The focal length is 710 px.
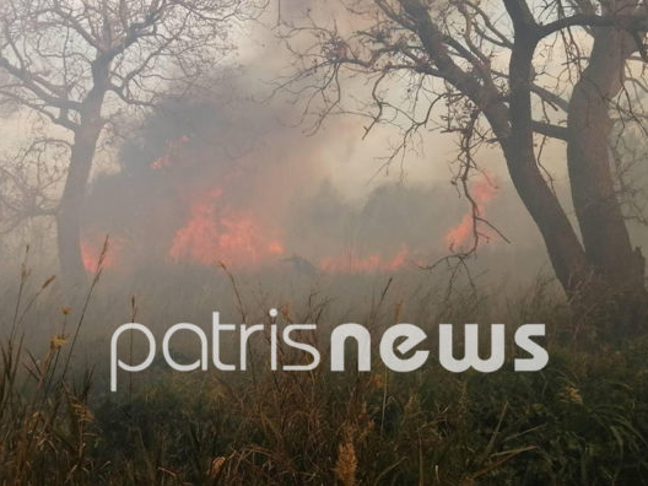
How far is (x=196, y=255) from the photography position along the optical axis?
61.9 ft

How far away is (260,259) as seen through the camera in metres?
18.9

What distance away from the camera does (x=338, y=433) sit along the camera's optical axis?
10.8ft

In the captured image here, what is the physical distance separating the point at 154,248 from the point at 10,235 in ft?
24.5

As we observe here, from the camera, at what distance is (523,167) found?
9.07m

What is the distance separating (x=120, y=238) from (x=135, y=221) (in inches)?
26.3

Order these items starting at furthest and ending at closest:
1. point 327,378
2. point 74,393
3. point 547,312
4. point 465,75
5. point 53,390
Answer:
1. point 465,75
2. point 547,312
3. point 53,390
4. point 327,378
5. point 74,393

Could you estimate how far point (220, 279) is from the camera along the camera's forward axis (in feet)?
56.7

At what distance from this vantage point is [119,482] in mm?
3378

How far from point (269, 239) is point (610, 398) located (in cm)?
1570

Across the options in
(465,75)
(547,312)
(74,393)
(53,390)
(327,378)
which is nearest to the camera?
(74,393)

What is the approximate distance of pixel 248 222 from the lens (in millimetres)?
19550

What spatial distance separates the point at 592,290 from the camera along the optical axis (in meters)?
8.11

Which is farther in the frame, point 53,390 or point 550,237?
point 550,237

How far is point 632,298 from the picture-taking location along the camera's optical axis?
7814 millimetres

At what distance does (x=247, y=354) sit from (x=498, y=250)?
11620 mm

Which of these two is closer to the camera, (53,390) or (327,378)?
(327,378)

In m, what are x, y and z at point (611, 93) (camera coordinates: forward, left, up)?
(9.77, -4.00, 2.07)

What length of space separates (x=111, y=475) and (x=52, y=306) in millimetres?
8730

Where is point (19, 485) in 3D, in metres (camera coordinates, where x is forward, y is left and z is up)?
(2.35, 1.01, -0.80)

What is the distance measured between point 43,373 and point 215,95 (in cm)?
1750

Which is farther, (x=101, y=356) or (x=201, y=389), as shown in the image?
(x=101, y=356)

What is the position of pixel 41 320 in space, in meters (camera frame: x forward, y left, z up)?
(11.57, 4.62, -1.27)
